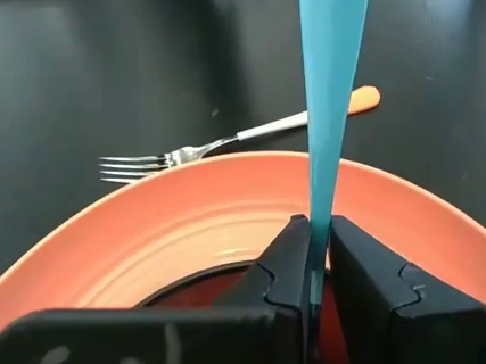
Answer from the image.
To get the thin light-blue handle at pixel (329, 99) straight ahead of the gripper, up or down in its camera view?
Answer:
Up.
